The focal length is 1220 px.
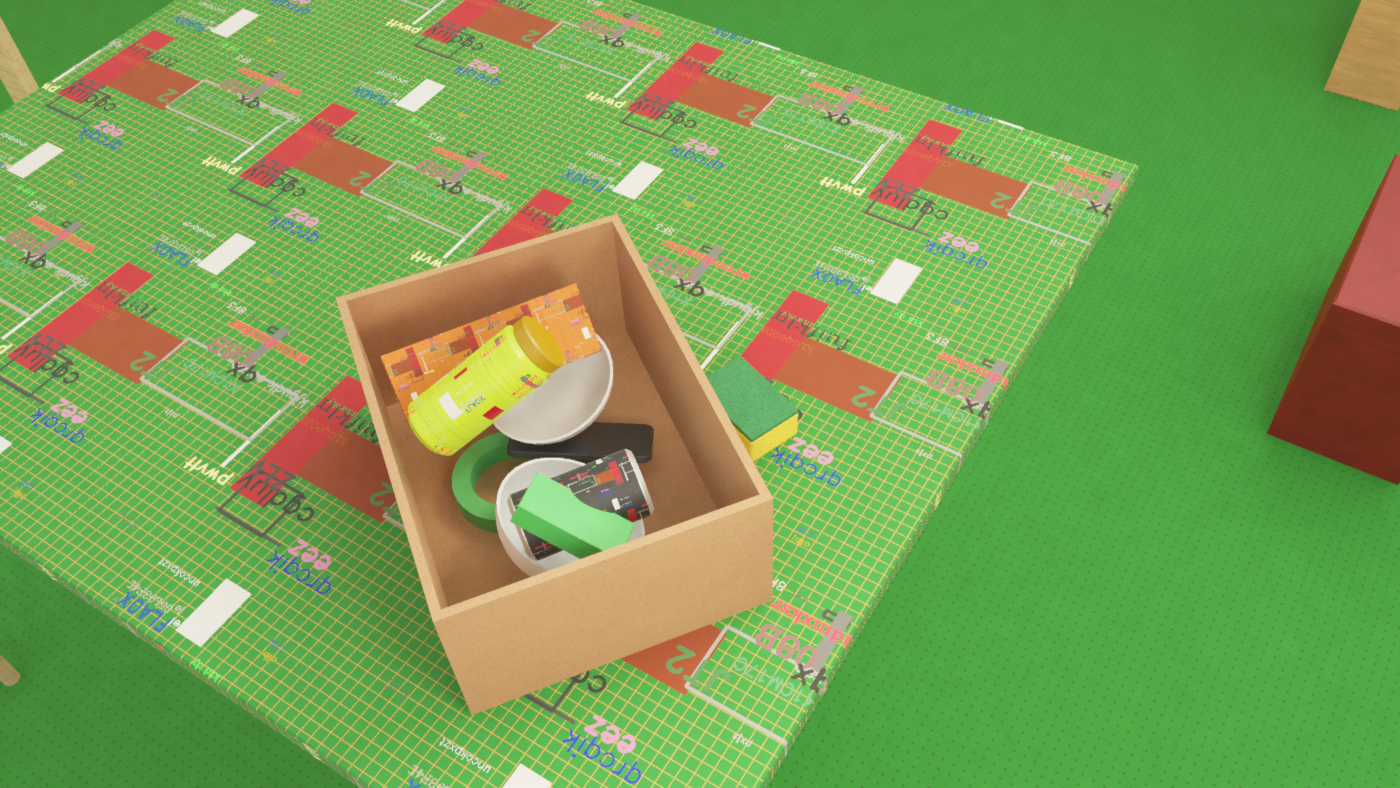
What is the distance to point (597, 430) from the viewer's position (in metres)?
1.284

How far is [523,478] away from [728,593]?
23.3 cm

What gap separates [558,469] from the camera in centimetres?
122.3

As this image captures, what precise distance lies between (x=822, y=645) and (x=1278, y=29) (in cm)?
282.7

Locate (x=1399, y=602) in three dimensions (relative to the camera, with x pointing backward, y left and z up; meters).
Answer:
(-2.159, -1.233, -0.368)

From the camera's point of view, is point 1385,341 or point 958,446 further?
point 1385,341

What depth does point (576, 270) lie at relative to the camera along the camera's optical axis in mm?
1317

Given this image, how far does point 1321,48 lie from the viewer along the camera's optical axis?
3205mm

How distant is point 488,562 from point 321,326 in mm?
408

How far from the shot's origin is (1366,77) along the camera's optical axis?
3.009 m

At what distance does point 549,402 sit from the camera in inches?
50.82

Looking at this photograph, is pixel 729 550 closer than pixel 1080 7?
Yes

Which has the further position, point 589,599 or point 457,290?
point 457,290

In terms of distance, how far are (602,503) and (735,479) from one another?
0.124 m

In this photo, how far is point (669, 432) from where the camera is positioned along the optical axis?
1.314 metres

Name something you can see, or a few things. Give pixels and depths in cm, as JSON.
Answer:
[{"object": "jar", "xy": [485, 386], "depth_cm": 111.0}, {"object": "phone", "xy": [592, 443], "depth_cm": 125.9}]

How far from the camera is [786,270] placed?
4.822 ft

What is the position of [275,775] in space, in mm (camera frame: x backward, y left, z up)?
(-2038, 707, -635)
